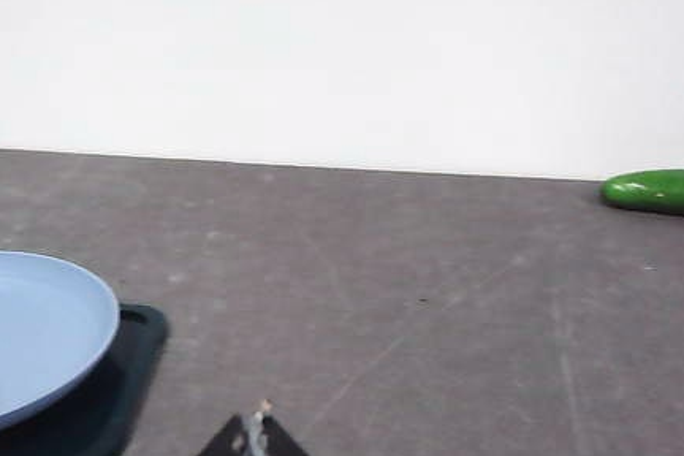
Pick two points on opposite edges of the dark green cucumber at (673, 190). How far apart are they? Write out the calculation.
Real size ≈ 4.2 cm
Edge pixels: (671, 213), (676, 169)
Size in the image = sqrt((676 - 671)^2 + (213 - 169)^2) = 44 px
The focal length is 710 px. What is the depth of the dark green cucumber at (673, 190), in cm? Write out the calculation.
Distance = focal length * real size / size in the image = 710 * 4.2 / 44 = 67.8 cm
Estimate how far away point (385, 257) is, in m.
0.594
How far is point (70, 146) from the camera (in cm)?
80.5
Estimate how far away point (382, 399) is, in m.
0.424
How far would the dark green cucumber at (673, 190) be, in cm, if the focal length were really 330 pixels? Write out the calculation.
Distance = focal length * real size / size in the image = 330 * 4.2 / 44 = 31.5 cm
